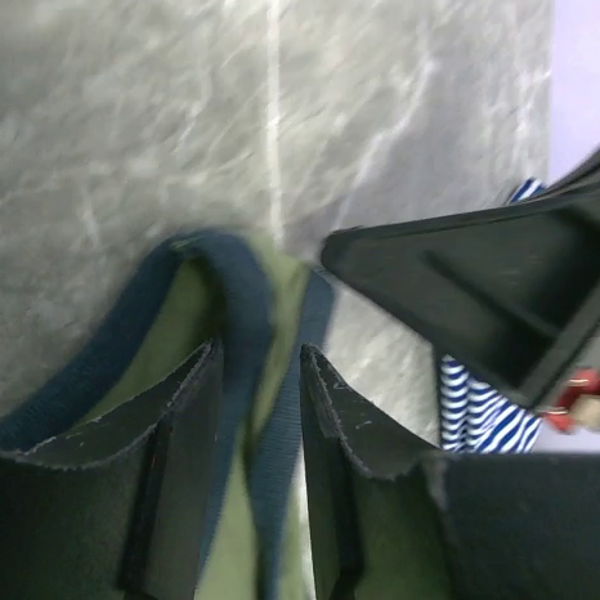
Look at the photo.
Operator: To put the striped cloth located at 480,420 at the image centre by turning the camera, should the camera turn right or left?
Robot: right
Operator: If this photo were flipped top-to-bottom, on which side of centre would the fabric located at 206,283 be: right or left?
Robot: left
